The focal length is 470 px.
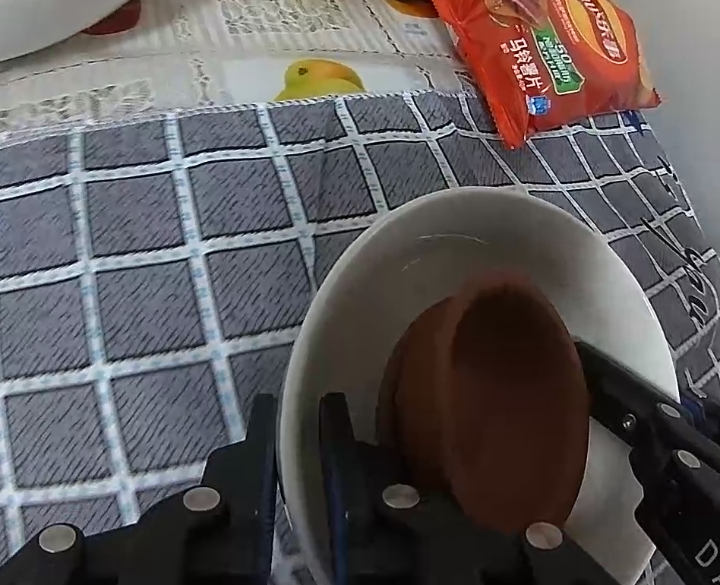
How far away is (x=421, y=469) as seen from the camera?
0.301 feet

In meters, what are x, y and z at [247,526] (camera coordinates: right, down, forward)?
(-0.018, 0.040, 0.071)

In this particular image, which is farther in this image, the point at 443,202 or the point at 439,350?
the point at 443,202

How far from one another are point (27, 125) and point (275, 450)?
17.4 centimetres

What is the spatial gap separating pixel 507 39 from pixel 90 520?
0.283 metres

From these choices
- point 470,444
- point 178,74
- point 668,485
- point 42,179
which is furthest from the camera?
point 178,74

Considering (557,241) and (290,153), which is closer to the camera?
(557,241)

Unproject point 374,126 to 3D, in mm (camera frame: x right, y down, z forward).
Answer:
(8, -78, 212)

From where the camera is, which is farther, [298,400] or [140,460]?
[140,460]

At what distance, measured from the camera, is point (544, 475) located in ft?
0.378

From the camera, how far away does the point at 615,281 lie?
0.130m

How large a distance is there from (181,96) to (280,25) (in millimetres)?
88

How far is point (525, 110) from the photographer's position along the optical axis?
219 millimetres

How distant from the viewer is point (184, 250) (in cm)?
16.5

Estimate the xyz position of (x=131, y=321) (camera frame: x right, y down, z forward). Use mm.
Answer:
(-79, 10, 149)

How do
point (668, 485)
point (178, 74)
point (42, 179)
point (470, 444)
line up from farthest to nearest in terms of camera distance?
point (178, 74) → point (42, 179) → point (470, 444) → point (668, 485)

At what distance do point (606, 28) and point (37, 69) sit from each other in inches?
13.44

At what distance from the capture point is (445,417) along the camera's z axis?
89mm

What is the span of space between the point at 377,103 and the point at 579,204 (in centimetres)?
13.0

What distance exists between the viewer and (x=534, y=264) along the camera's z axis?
13.7 centimetres

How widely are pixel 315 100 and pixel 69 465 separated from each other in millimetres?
185

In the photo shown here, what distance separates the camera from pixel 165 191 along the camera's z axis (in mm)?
170

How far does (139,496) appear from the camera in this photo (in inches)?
5.11
